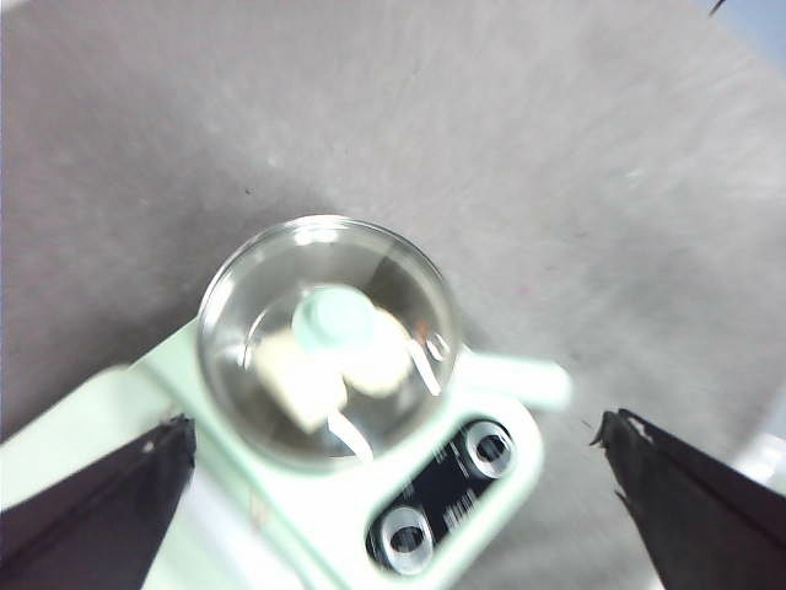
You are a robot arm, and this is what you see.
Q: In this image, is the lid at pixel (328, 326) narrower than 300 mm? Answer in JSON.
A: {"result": true}
